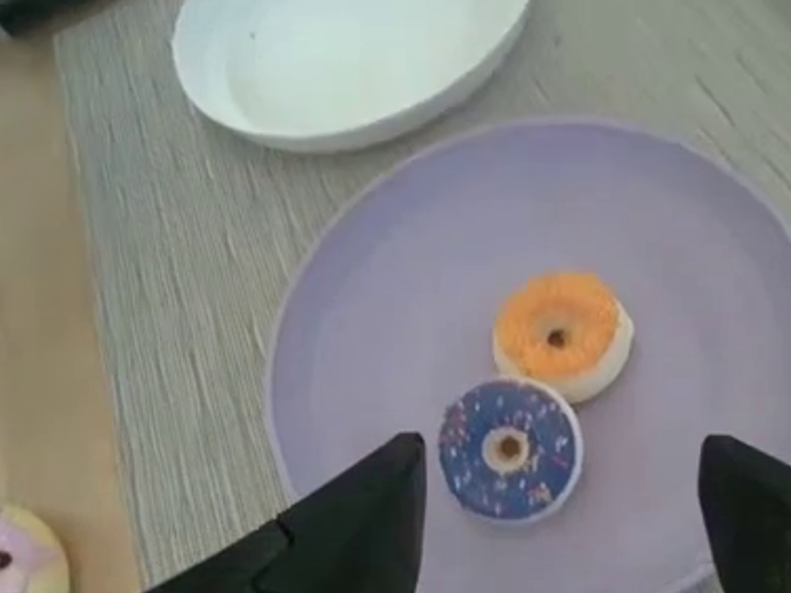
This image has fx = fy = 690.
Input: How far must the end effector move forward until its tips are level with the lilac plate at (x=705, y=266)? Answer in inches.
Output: 6.3 in
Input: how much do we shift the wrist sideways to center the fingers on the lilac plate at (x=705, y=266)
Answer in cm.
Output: 7.0 cm right
